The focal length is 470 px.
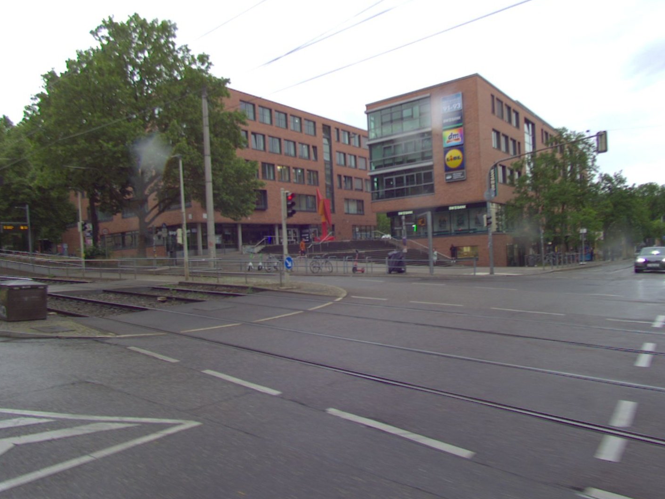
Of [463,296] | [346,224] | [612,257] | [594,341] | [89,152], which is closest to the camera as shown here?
[594,341]

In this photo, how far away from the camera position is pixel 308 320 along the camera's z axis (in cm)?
935

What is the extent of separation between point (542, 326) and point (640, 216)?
8791 cm

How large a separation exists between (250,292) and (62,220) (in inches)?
1757

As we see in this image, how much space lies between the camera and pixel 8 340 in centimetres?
811

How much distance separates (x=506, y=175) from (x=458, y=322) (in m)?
35.5

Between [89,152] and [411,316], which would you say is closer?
[411,316]

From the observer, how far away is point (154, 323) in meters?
9.75

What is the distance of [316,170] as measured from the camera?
206 feet

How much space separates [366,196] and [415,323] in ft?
211

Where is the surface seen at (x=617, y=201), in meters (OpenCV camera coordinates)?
(38.83, -6.38, 64.03)

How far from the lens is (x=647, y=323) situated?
7.96 meters

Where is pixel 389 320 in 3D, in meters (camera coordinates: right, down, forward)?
(1.11, 1.34, 9.08)

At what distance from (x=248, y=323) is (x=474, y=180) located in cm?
3742

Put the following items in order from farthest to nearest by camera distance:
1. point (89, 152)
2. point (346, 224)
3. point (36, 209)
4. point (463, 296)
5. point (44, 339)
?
1. point (346, 224)
2. point (36, 209)
3. point (89, 152)
4. point (463, 296)
5. point (44, 339)

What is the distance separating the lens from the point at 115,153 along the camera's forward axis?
2769 centimetres

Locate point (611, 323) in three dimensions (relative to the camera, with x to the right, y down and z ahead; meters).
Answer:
(4.79, 1.23, 8.05)

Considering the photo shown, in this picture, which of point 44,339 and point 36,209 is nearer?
point 44,339

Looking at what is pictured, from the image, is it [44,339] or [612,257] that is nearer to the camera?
[44,339]

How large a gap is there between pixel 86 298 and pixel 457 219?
3763 centimetres

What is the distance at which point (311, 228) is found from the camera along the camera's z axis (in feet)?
202

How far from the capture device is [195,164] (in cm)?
3109

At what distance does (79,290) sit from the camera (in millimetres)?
18221
